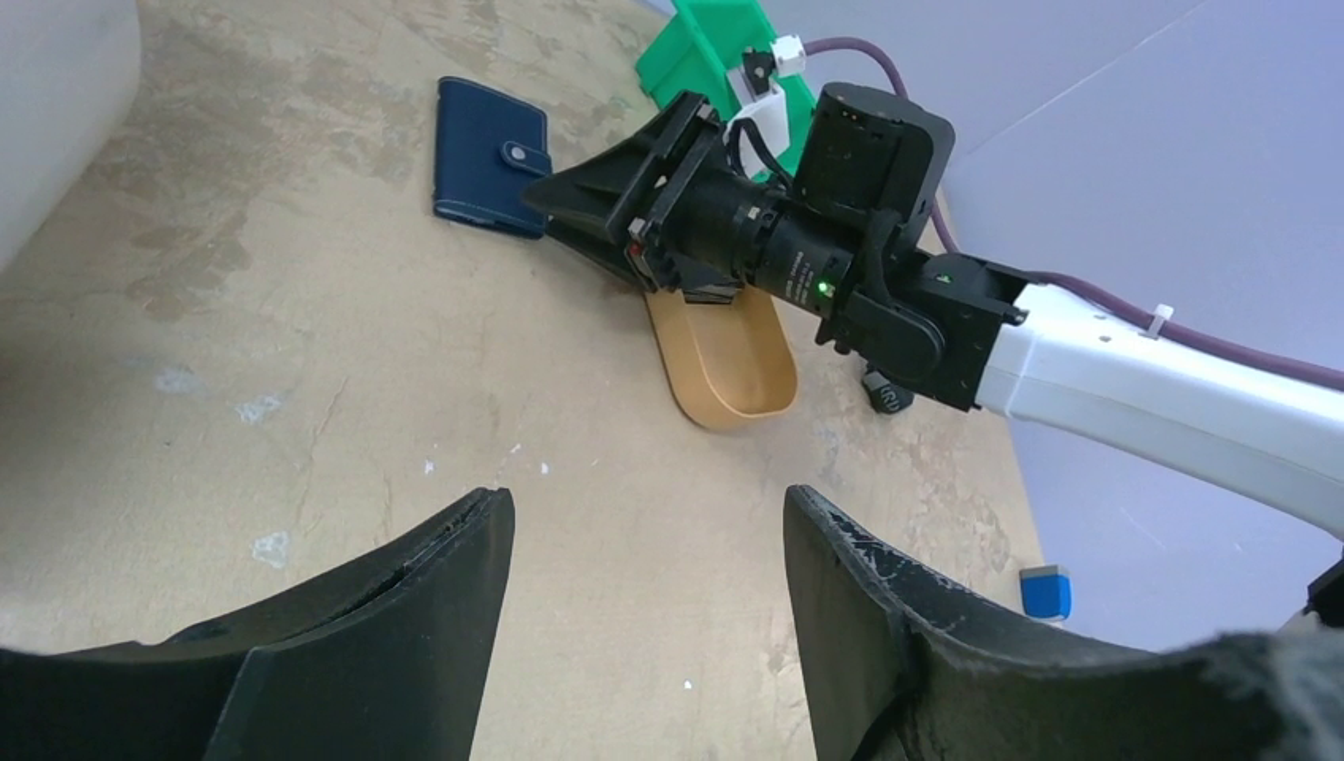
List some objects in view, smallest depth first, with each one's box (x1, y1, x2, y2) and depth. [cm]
1. dark blue wallet: [433, 76, 552, 239]; 45.7 cm
2. tan plastic tray: [647, 287, 797, 430]; 54.6 cm
3. blue cube: [1019, 564, 1071, 621]; 69.7 cm

